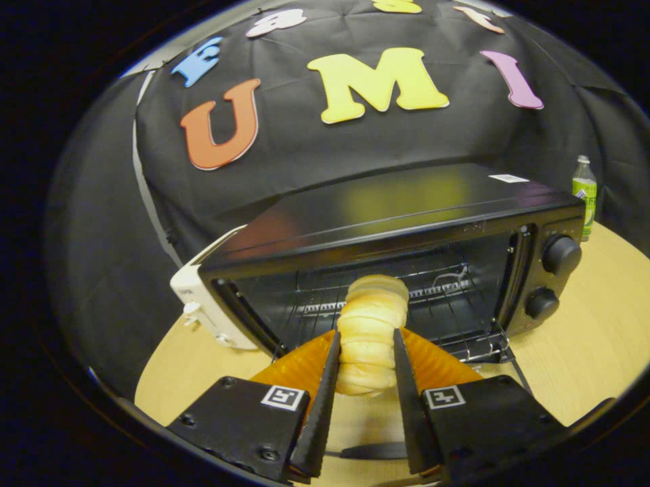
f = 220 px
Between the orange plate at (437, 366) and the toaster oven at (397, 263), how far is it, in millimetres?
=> about 269mm
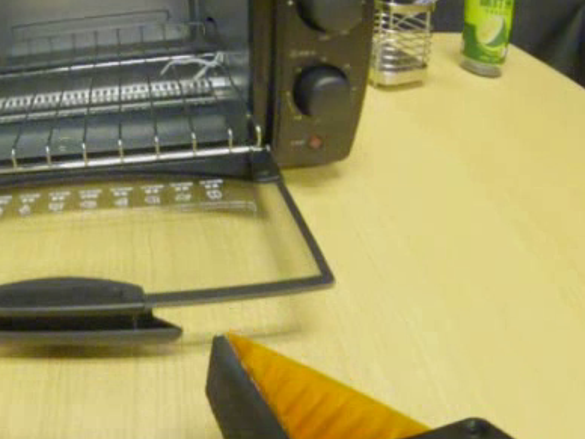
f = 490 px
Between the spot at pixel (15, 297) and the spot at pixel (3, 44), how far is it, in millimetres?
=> about 351mm
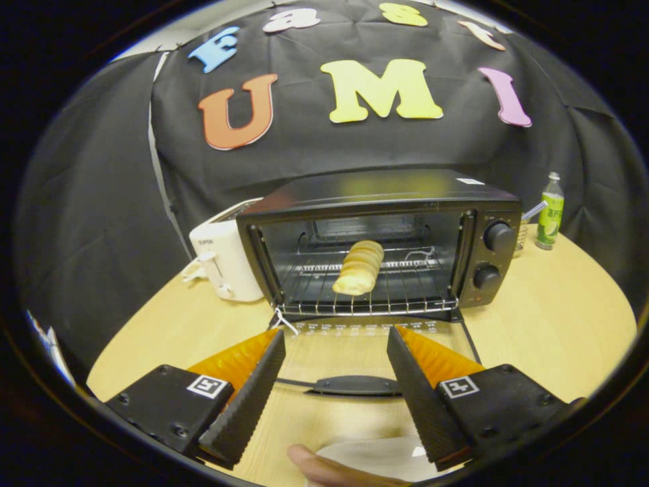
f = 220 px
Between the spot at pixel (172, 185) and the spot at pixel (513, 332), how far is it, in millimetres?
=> about 1079mm
